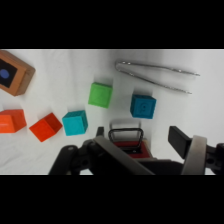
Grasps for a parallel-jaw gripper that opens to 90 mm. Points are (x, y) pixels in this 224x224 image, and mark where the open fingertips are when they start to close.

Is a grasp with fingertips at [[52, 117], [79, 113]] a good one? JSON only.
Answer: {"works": false, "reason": "finger_hits_object"}

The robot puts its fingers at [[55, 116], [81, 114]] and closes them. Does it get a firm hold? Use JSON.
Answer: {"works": false, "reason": "finger_hits_object"}

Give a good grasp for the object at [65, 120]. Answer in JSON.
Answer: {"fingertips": [[62, 124], [90, 120]]}

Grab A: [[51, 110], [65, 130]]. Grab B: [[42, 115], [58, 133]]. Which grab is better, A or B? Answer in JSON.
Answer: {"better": "B", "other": "slips"}

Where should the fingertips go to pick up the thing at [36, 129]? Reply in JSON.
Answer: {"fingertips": [[41, 114], [53, 138]]}

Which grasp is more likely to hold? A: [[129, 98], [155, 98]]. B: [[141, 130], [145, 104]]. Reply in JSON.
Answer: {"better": "A", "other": "finger_hits_object"}

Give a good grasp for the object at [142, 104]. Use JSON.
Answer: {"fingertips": [[126, 103], [156, 107]]}

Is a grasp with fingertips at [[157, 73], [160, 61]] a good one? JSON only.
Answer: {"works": true}

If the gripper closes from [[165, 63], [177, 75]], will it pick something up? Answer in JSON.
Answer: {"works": false, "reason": "slips"}

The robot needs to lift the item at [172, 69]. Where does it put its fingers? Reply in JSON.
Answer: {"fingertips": [[158, 72], [161, 62]]}

